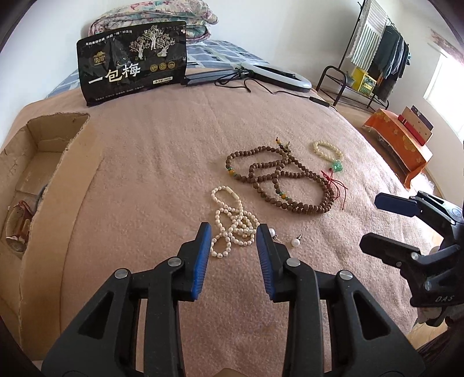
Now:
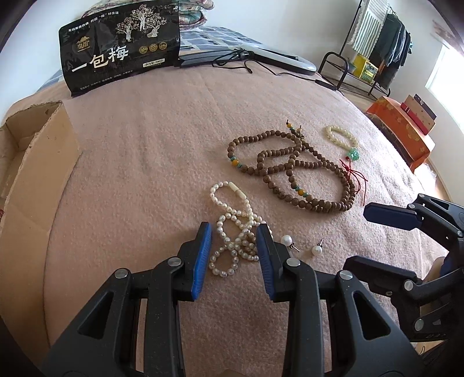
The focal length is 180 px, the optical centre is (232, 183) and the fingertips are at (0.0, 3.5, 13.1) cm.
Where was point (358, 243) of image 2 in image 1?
[335, 240]
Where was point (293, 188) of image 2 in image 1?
[277, 193]
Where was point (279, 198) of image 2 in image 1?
[266, 201]
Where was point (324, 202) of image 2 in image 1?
[302, 204]
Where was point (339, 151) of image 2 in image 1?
[323, 163]
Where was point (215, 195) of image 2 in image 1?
[215, 196]
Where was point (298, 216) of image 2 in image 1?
[280, 215]
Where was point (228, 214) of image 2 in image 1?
[224, 209]
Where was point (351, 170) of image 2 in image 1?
[332, 179]
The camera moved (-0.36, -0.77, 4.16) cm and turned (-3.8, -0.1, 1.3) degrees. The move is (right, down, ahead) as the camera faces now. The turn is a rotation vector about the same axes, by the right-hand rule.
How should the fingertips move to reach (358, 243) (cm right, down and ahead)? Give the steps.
Match in image 1: (335, 240)
Lens distortion: too large to triangulate
Estimated depth ≈ 13.7 cm
Right of the camera ≈ 12.4 cm
Down from the camera ≈ 5.9 cm
Offset = (right, down, depth) - fingertips = (12.4, 5.9, 13.7) - (0.0, 3.5, 13.1) = (12.4, 2.4, 0.6) cm
Between the fingers? no
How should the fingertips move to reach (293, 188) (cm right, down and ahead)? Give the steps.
Match in image 1: (277, 193)
Lens distortion: small
Without the rotation = (277, 193) rotated by (3.8, 0.1, -1.3) degrees = (277, 180)
Shift in x = 277 - 293 = -16 px
Pixels from centre = 277 - 232 = 45 px
Depth = (focal length · move right - pixels from centre · move ahead) / shift = (180 · (-0.36) - 45 · 4.16) / (-16) = (-64.8 - 187.2) / (-16) = -252 / (-16) = 15.8 cm
Right of the camera ≈ 5.6 cm
Down from the camera ≈ 0.5 cm
Offset = (right, down, depth) - fingertips = (5.6, 0.5, 15.8) - (0.0, 3.5, 13.1) = (5.6, -3.0, 2.7) cm
Between the fingers? no
